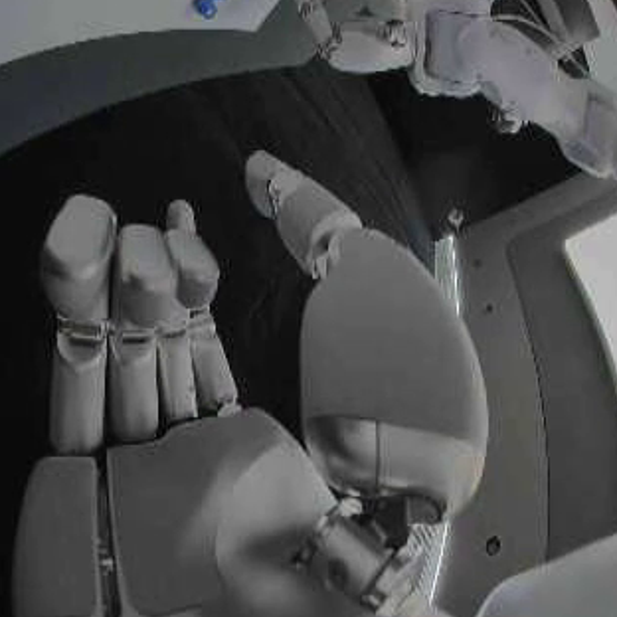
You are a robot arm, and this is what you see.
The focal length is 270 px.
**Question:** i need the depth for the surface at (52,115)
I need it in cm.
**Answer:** Its depth is about 14.3 cm.

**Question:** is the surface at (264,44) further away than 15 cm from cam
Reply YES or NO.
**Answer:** YES

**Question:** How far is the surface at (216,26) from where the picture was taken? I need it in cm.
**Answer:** That's 23.6 cm.

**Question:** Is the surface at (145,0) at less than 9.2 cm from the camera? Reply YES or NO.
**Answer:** NO

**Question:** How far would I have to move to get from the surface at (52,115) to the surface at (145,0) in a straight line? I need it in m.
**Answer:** Around 0.133 m.

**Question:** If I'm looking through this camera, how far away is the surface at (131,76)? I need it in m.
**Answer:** Its depth is about 0.201 m.

